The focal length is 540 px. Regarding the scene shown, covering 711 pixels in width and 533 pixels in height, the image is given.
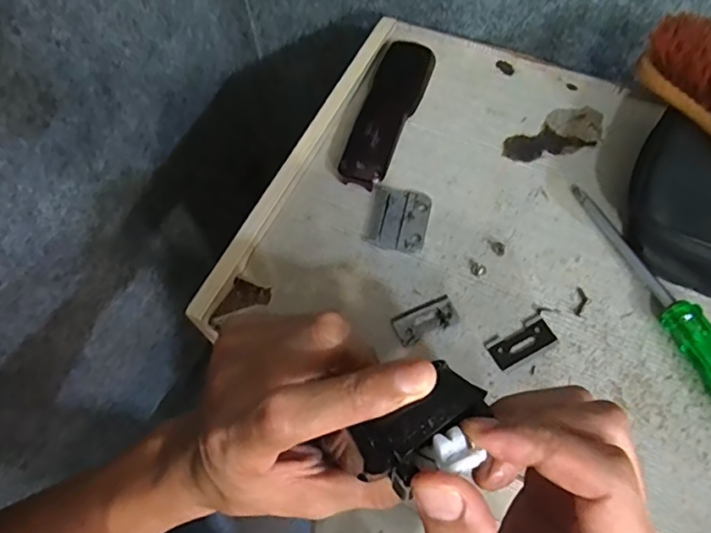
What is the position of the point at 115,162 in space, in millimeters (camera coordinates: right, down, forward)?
(-249, -108, 564)

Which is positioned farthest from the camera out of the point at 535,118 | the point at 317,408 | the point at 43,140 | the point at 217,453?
the point at 43,140

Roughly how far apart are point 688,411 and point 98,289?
56.4 centimetres

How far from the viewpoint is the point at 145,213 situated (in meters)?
0.64

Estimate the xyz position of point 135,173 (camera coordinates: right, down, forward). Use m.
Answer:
(-0.242, -0.102, 0.599)

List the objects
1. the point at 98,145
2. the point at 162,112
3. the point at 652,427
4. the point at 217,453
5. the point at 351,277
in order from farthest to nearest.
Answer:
the point at 162,112 → the point at 98,145 → the point at 351,277 → the point at 652,427 → the point at 217,453

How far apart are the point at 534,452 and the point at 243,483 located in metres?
0.11

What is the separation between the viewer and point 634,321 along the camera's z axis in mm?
338

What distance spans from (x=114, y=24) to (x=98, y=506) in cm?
42.0

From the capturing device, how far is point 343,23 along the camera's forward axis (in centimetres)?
54.2

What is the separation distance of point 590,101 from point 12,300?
1.743 feet

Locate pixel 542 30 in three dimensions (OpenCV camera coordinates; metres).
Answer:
(0.155, -0.196, 0.449)

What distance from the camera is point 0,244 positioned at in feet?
1.54

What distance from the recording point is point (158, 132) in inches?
23.98

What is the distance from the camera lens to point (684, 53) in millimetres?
325

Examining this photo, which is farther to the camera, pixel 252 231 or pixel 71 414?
pixel 71 414

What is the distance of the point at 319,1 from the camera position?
53.3 centimetres

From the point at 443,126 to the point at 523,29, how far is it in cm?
12.7

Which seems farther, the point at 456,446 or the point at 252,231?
the point at 252,231

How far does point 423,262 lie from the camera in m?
0.36

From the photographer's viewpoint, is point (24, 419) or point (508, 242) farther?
point (24, 419)

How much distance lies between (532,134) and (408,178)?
10.2 centimetres

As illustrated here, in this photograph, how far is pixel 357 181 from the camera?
39.4 cm
